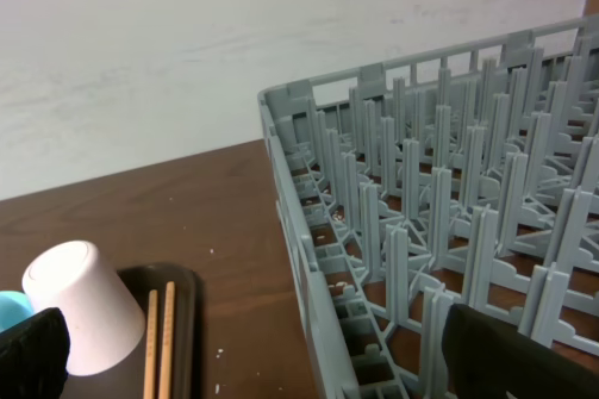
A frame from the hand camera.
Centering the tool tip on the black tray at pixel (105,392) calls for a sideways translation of 0.103 meters left.
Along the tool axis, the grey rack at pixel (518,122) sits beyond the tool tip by 0.316 meters.
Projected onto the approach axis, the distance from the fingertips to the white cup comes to 0.146 meters.
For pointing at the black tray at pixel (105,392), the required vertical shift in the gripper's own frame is down.
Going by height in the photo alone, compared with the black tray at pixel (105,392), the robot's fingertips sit higher.
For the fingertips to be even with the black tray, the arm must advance 0.122 meters.
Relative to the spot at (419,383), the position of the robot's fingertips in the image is higher.
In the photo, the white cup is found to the left of the gripper.
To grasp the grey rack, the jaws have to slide right.
